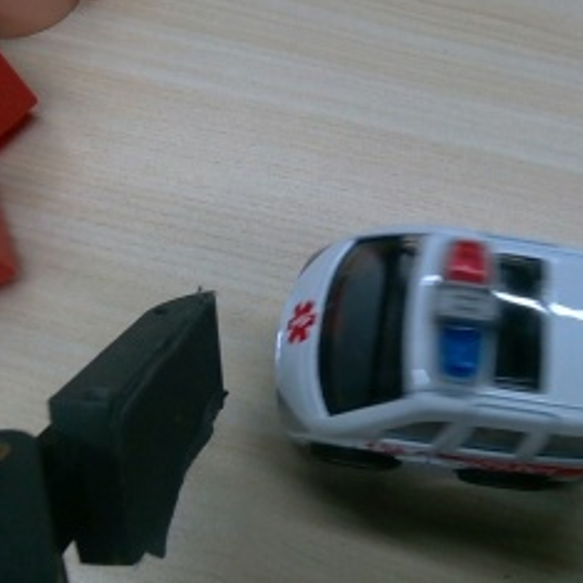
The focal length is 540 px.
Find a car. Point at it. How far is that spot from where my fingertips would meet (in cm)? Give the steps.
Where the fingertips would meet: at (416, 316), depth ≈ 11.2 cm
Car: at (460, 336), depth ≈ 7.6 cm
Forward = object depth − fingertip depth = 7.6 − 11.2 = -3.6 cm
Right of the fingertips ≈ 0.3 cm
Down from the fingertips ≈ 0.1 cm
Distance = √(forward² + right² + down²) = √((-3.6)² + 0.3² + 0.1²) = 3.6 cm
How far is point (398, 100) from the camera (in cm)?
14.5
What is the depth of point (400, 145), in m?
0.139
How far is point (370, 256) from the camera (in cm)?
8.8
